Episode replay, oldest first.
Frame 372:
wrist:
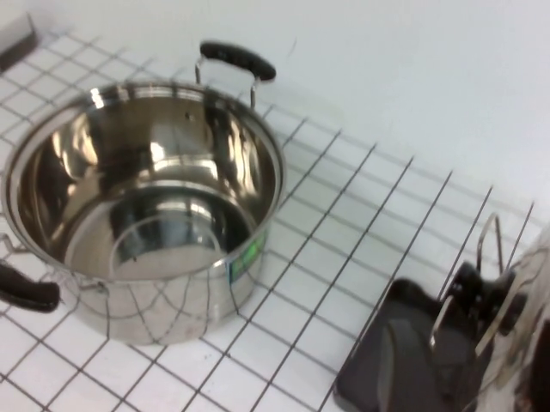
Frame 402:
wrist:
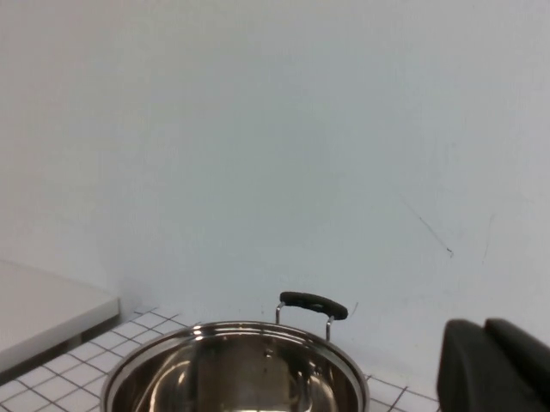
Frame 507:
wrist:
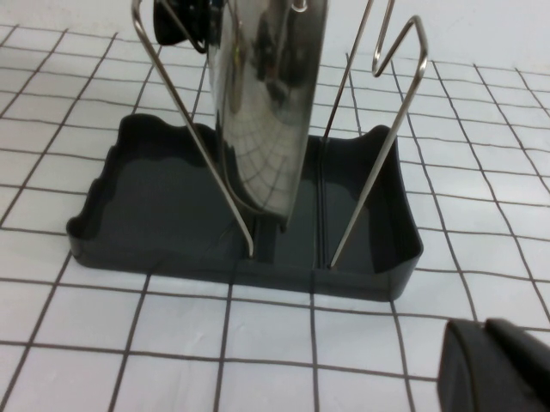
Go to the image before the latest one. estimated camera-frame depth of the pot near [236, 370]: 55.2 cm
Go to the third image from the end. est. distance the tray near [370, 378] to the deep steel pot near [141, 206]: 28.7 cm
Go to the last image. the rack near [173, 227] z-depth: 35.5 cm
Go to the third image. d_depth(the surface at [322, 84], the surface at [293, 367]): 25.1 cm
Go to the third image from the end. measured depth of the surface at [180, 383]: 45.7 cm
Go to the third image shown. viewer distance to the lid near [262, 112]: 21.4 cm
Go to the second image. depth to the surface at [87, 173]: 87.2 cm
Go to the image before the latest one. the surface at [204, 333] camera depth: 53.9 cm
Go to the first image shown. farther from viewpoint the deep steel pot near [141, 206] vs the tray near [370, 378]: The deep steel pot
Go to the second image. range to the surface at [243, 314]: 78.4 cm
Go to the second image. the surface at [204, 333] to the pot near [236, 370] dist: 5.4 cm
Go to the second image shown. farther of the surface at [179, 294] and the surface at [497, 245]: The surface at [179, 294]
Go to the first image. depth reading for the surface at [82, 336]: 47.9 cm
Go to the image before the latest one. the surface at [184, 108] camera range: 73.7 cm
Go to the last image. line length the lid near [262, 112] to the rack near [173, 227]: 16.3 cm
